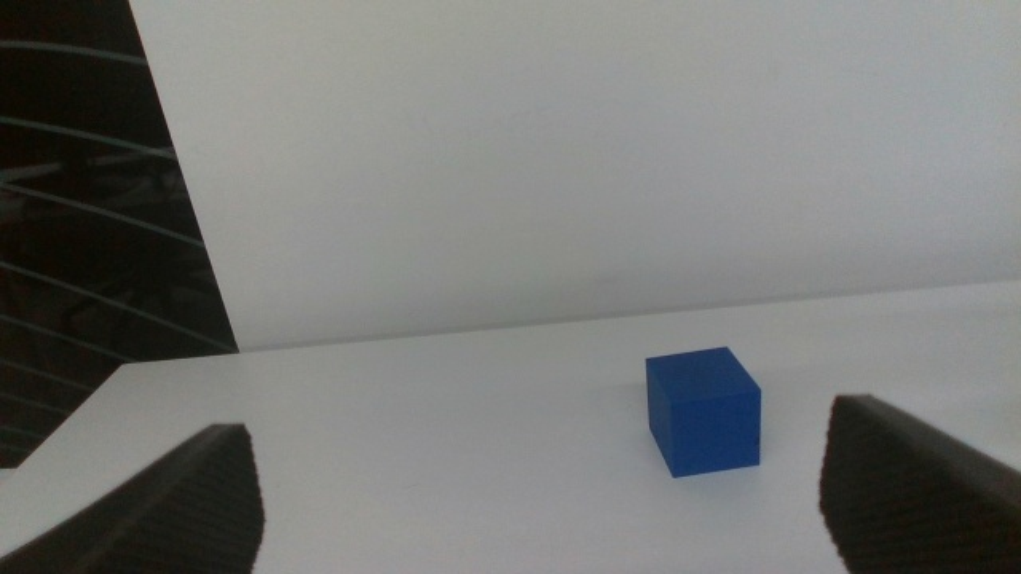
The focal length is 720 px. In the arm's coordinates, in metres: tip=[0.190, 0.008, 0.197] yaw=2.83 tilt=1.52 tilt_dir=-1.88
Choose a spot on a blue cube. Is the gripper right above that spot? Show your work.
Blue cube: pixel (701, 410)
Spot straight below the gripper: below the picture
Gap right in the picture: about 0.086 m
Gap up in the picture: about 0.228 m
Picture right, in the arm's axes = (cos(yaw), sin(yaw)) = (cos(2.83), sin(2.83)) = (-0.952, 0.307)
Picture up, in the arm's axes = (-sin(yaw), cos(yaw)) = (-0.307, -0.952)
Move = gap right * picture right + gap up * picture up = 0.086 * (-0.952, 0.307) + 0.228 * (-0.307, -0.952) = (-0.152, -0.191) m
New position = tip + move = (0.190, 0.008) + (-0.152, -0.191) = (0.038, -0.183) m
Distance to move = sqrt((-0.152)^2 + (-0.191)^2) = 0.244 m
Lined up (within 0.02 m)? 0.244 >= 0.02, so no
